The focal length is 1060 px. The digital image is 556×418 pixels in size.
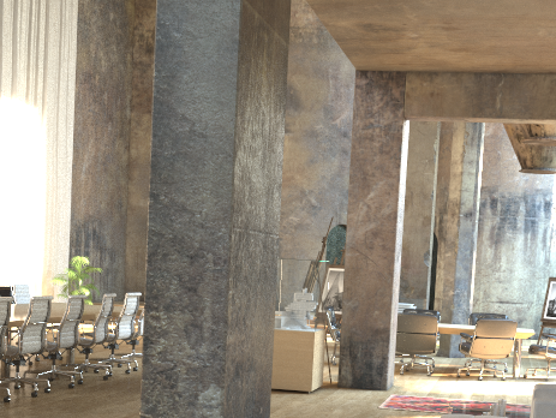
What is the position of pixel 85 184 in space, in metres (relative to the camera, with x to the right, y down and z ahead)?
(-4.54, -0.55, 25.37)

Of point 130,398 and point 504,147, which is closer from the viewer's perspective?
point 130,398

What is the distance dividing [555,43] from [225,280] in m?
6.79

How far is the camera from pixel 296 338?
12103mm

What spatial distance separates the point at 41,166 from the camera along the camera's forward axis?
2263 cm

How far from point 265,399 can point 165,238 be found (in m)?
1.38

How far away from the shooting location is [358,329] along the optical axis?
1288 cm

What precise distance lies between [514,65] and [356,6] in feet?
9.76

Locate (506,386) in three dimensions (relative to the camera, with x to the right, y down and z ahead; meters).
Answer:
(3.10, 2.39, 14.08)

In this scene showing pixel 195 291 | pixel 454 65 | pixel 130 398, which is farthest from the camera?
pixel 454 65

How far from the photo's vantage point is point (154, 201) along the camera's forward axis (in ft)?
17.9

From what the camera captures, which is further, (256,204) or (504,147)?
(504,147)

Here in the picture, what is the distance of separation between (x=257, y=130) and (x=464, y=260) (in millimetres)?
13440

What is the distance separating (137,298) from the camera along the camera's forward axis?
13.6 meters

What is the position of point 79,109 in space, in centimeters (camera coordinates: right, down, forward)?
(-456, -223, 2497)

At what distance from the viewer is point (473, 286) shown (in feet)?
76.6

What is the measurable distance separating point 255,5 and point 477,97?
752 centimetres

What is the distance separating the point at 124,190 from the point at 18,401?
1787 centimetres

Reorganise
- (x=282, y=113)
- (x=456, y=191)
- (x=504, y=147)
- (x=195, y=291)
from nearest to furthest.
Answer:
(x=195, y=291) → (x=282, y=113) → (x=456, y=191) → (x=504, y=147)

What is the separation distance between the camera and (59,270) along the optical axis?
77.5ft

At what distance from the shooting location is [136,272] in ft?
92.1

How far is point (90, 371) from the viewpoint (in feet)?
43.4
